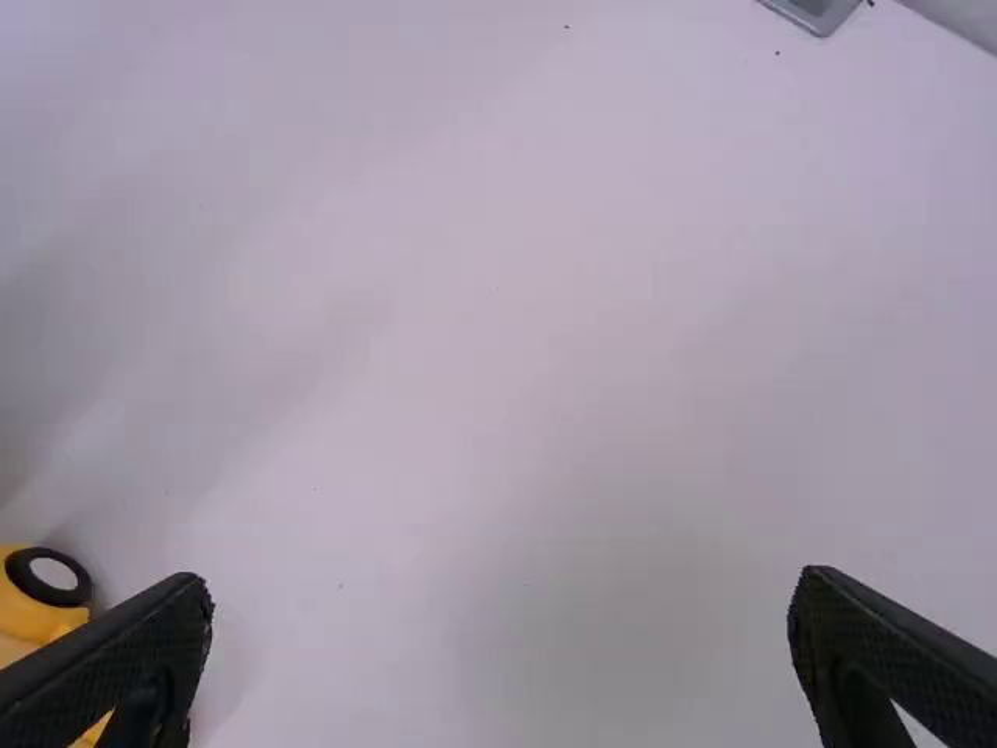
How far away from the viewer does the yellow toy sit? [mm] ~203mm
